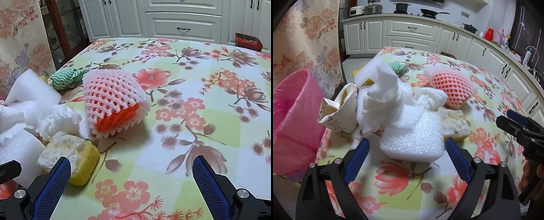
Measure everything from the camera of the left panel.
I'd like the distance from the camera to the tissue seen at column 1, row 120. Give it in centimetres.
17.1
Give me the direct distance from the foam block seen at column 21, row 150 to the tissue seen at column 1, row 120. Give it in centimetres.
5.4
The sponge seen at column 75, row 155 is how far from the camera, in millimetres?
170
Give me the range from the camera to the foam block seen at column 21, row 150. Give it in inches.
6.4
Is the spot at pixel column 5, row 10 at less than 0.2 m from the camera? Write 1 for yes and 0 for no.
0
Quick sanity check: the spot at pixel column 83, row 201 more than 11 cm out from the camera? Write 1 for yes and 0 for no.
1
